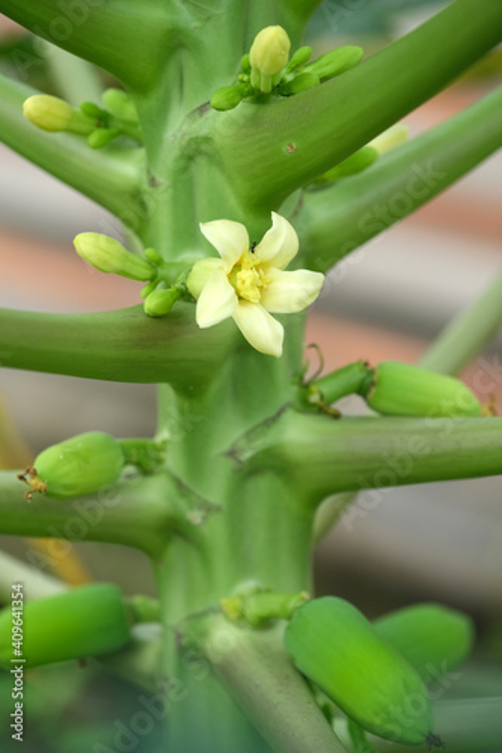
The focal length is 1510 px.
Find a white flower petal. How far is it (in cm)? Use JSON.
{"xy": [290, 289], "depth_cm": 56.8}
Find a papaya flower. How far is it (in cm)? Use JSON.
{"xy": [252, 282], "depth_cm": 57.2}
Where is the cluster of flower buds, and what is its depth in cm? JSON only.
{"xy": [282, 70], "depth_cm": 57.0}
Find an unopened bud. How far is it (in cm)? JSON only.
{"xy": [112, 256], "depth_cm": 58.7}
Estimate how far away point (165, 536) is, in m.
0.67
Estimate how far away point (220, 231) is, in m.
0.56
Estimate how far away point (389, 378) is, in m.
0.66
